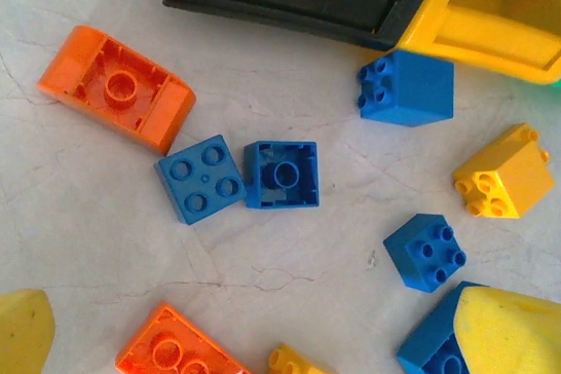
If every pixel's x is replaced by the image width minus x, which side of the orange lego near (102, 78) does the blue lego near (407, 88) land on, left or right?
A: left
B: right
A

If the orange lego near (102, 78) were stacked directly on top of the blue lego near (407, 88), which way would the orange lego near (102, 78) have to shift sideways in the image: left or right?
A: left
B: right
B

